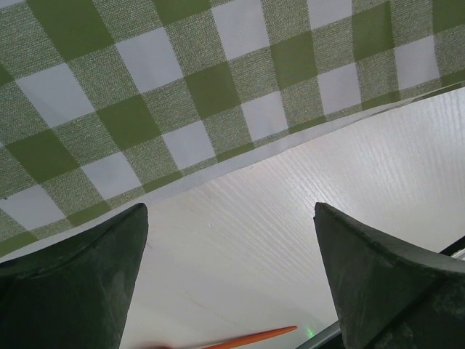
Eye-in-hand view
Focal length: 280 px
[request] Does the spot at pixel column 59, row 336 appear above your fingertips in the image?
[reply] No.
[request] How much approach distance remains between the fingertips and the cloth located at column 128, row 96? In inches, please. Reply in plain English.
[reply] About 1.6 inches, forward only.
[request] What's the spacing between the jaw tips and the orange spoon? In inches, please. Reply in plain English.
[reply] About 8.6 inches.
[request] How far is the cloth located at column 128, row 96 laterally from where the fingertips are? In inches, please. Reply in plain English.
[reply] Roughly 2.0 inches left.
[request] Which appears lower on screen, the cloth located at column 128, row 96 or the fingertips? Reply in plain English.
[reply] In the image, the fingertips appear lower than the cloth located at column 128, row 96.
